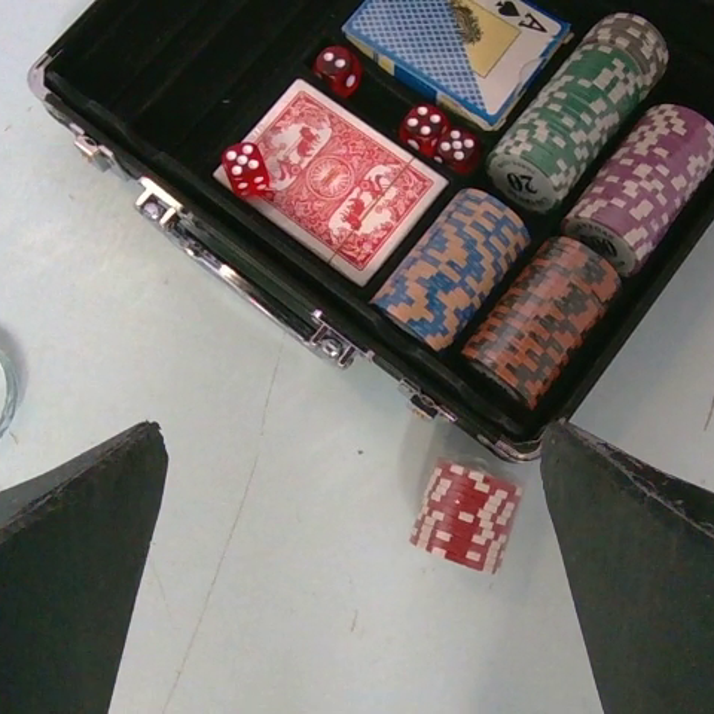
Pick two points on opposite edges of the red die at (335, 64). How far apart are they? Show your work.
True size ≈ 2.4 cm
Opposite edges: (322, 51), (357, 87)
Size in pixels = √((357 - 322)² + (87 - 51)²) = 50 px
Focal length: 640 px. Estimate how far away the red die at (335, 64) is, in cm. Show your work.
Distance from the camera = focal length × true size / size in pixels = 640 × 2.4 / 50 = 30.7 cm
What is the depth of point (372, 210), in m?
0.29
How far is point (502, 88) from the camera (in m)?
0.30
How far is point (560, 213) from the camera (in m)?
0.29
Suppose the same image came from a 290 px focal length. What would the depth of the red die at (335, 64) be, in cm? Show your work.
Distance from the camera = focal length × true size / size in pixels = 290 × 2.4 / 50 = 13.9 cm
